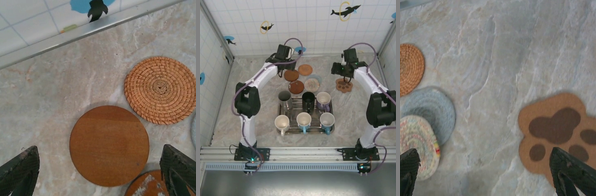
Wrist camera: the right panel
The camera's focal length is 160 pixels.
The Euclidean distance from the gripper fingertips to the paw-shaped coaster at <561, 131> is 15.8 centimetres.
